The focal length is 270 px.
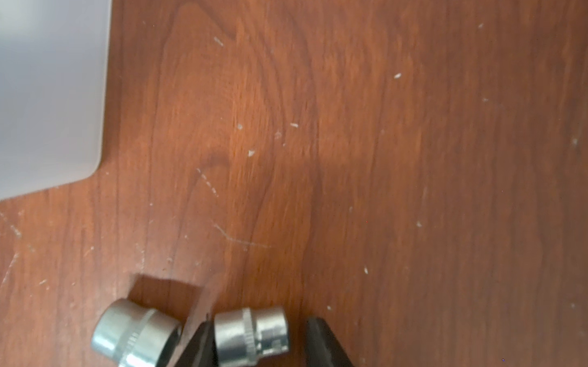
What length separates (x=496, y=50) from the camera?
0.100m

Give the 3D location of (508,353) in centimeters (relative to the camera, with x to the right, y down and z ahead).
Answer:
(7.4, 5.6, 10.6)

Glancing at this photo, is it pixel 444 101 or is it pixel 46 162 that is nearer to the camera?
pixel 46 162

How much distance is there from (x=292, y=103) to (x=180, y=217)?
5.4cm

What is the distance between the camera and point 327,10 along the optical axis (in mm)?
93

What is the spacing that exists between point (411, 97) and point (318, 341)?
8.0cm

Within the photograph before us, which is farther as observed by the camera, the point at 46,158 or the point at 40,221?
the point at 40,221

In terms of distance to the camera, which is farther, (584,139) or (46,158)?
(584,139)

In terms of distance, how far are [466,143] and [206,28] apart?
0.096 m

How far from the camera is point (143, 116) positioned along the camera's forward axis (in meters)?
0.089

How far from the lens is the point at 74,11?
66 millimetres

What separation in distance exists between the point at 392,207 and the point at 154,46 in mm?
97

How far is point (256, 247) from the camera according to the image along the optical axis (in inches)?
3.72

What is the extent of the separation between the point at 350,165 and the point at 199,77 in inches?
2.32

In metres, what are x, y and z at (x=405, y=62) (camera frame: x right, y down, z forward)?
(0.037, -0.038, 0.097)

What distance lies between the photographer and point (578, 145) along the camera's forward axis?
0.104 metres

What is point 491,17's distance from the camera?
0.326 ft

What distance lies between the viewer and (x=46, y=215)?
0.287ft

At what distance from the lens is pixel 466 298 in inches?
4.06

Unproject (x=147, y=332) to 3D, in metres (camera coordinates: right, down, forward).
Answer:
(-0.045, 0.042, 0.079)
